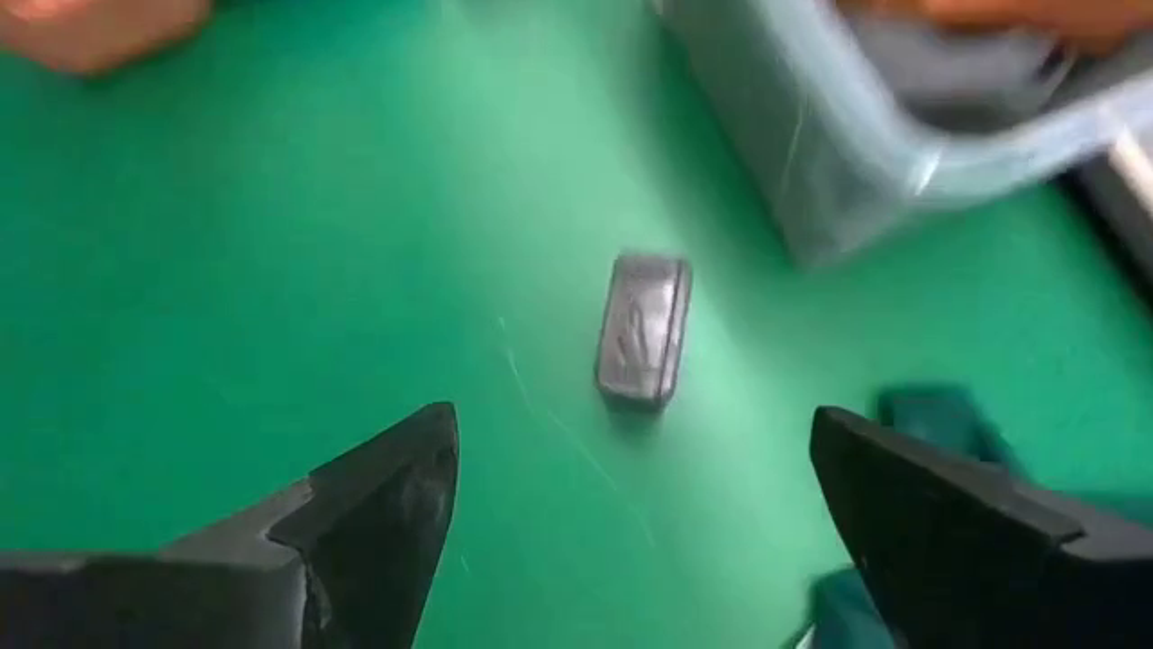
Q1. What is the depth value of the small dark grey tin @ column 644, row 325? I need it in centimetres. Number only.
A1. 22.5

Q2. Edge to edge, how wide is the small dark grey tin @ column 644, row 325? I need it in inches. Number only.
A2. 1.2

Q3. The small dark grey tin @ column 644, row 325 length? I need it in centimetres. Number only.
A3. 5.9

